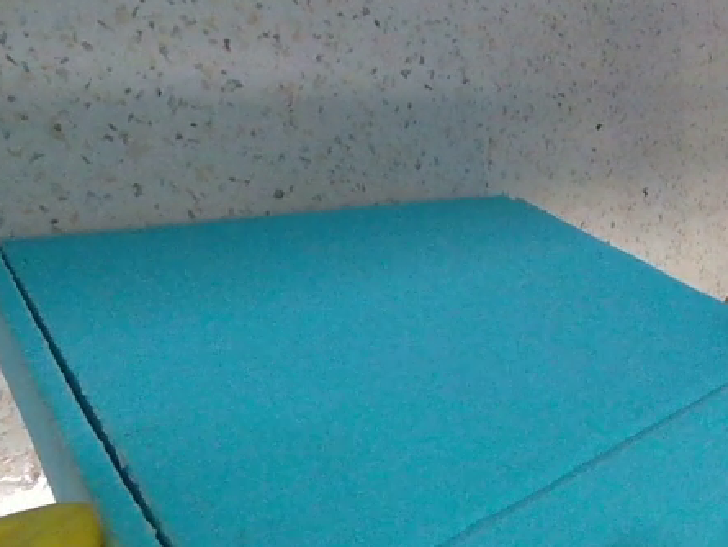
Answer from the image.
What's the depth to pixel (67, 465) in inches? Number only.
Answer:
4.5
Work out how far pixel (373, 38) is from the paper box seen at (408, 406). Measure in inches. Number only.
Answer:
5.9
Give the 3D distance separating pixel (61, 406) and pixel (458, 28). Measure in inches. Number only.
Answer:
8.2
how far away is the paper box seen at (408, 406) from the camera in this shot
Measure in inches. Number only.
Answer:
5.3
what depth is pixel (61, 406) at
Measure in inches. Number only.
Answer:
4.7
Between pixel (218, 66) and pixel (67, 465), what's the distance in inches? Number only.
Answer:
5.1
Report the depth value at pixel (131, 497). Measure in inches. Number only.
Answer:
4.0
closest to cam between pixel (458, 28) and pixel (218, 66)?
Answer:
pixel (218, 66)
